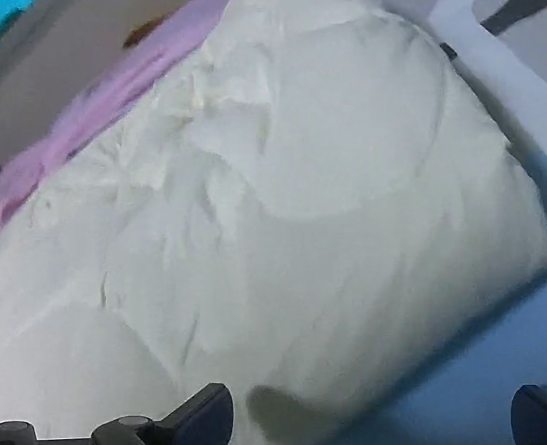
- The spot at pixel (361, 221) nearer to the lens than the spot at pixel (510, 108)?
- yes
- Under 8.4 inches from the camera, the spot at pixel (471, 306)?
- yes
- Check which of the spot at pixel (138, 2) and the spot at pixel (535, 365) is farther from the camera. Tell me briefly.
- the spot at pixel (138, 2)
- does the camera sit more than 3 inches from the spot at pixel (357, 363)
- yes
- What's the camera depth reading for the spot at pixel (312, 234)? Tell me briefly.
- Around 6.0 inches.
